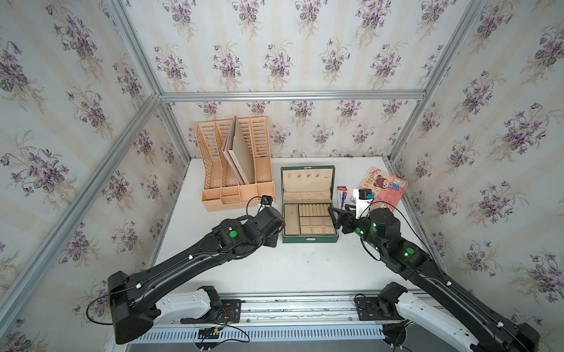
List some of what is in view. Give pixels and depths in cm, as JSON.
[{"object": "beige folder in organizer", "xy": [238, 152], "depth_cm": 101.1}, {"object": "aluminium front rail", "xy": [274, 309], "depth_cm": 76.2}]
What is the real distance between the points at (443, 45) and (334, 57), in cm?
41.8
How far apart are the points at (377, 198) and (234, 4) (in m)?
0.995
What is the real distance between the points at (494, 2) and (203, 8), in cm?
96.1
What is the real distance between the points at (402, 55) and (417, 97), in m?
0.214
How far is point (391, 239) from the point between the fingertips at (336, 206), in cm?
23.0
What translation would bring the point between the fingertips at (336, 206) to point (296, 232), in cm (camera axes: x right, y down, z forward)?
-13.2, 12.6, 15.2
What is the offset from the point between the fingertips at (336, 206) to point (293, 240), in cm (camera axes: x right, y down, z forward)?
-14.6, 15.6, 14.0
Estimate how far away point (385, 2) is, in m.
0.745
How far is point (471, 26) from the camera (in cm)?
75.9
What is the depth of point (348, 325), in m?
0.730
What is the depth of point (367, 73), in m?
0.931
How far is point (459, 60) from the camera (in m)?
0.817
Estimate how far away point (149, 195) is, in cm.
92.5
